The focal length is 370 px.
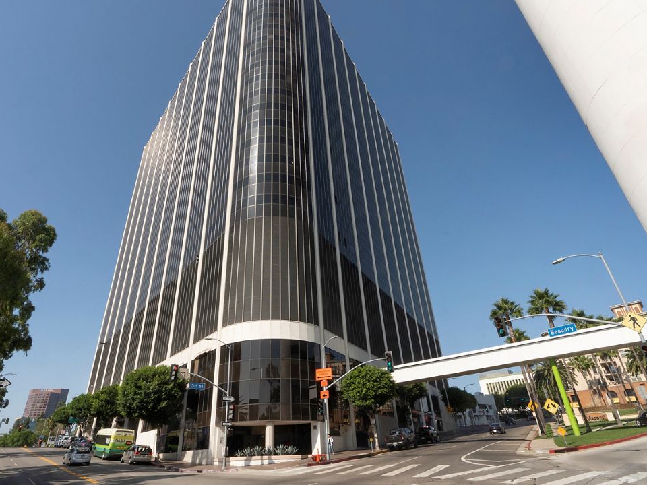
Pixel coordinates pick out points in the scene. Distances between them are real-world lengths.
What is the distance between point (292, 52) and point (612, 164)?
51.6 m

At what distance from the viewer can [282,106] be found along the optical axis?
53.4m

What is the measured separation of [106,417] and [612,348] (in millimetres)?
70118

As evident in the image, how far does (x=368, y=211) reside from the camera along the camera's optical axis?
2997 inches

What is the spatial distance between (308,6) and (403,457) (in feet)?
264

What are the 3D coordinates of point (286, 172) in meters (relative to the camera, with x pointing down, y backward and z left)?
(-9.22, -48.44, 5.11)

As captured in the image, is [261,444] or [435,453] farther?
[261,444]

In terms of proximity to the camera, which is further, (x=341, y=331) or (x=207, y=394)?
(x=341, y=331)

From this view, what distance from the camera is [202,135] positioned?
67837mm

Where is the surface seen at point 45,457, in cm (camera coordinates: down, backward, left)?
(2691, -4371, 3486)

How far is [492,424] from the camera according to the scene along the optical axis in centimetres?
5700

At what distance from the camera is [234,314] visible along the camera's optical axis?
4080 centimetres

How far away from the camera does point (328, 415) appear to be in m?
38.1

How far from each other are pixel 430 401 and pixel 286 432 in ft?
178

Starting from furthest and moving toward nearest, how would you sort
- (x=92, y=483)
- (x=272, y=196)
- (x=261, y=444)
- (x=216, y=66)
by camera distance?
(x=216, y=66), (x=272, y=196), (x=261, y=444), (x=92, y=483)

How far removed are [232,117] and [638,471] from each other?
56410mm

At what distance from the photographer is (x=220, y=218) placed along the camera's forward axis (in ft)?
164

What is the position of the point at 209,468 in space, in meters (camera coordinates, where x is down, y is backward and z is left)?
(19.12, -30.62, 9.76)

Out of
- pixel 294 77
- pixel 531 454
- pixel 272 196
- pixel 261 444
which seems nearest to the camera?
pixel 531 454

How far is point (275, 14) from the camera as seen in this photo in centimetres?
6203

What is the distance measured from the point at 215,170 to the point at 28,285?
36.1 metres

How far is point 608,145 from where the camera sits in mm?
20725

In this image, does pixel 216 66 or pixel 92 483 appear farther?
pixel 216 66
